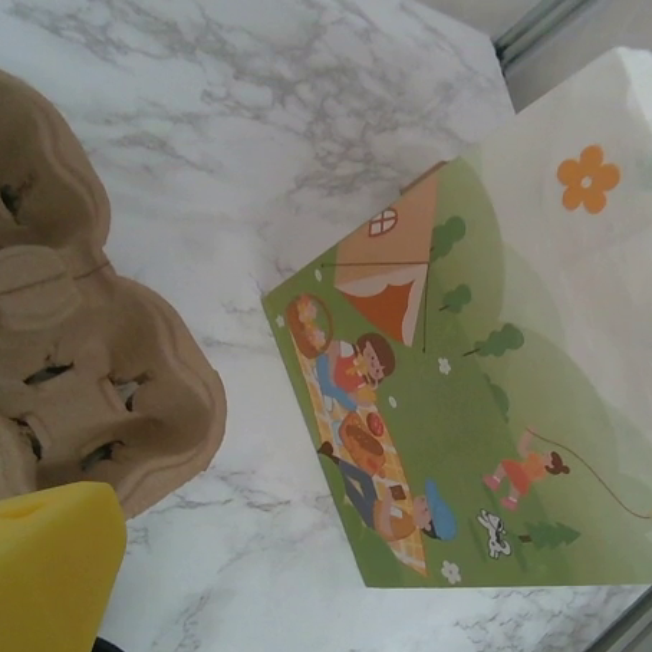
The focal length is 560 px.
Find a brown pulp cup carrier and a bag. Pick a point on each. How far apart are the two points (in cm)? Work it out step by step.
Brown pulp cup carrier: at (78, 379), depth ≈ 27.4 cm
Bag: at (524, 329), depth ≈ 25.2 cm
Gap in the image plane ≈ 21.5 cm
Depth gap = 27.4 - 25.2 = 2.2 cm
Distance = √(gap in the image plane² + depth gap²) = √(21.5² + 2.2²) = 21.6 cm
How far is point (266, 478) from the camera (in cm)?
35.2
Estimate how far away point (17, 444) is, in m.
0.220
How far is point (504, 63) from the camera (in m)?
0.800
